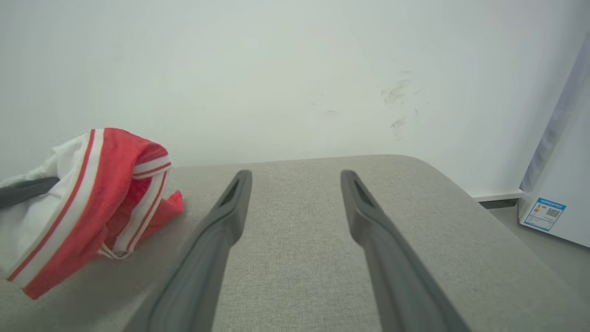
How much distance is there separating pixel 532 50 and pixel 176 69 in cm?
97.6

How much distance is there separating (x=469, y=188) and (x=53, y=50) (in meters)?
1.335

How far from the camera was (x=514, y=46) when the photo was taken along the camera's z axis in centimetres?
58.0

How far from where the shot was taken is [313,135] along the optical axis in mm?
675

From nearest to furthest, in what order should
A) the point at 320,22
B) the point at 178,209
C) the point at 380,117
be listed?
the point at 178,209 < the point at 320,22 < the point at 380,117

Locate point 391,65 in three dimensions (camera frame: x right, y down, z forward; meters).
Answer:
(0.261, -0.260, 0.595)

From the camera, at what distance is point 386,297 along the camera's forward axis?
6.1 cm

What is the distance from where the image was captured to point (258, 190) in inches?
15.98

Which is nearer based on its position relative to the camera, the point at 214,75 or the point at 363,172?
the point at 363,172

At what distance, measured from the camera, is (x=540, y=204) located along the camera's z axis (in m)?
0.646

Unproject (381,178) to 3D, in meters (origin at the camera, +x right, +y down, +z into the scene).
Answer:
(0.170, 0.030, 0.433)

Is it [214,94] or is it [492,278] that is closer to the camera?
[492,278]

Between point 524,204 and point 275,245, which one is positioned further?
point 524,204

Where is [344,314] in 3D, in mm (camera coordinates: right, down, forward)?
(50, 152, 221)

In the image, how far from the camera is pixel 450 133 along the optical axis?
0.689 m

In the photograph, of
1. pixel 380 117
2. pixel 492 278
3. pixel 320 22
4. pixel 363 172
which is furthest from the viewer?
pixel 380 117

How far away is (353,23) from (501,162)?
0.688 m

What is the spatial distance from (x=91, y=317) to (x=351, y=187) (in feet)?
1.011

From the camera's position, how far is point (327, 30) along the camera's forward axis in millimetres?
555

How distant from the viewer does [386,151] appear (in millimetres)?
709

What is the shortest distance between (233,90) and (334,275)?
1.721ft

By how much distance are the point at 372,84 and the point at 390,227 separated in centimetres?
61.8

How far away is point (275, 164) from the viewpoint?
1.685 feet
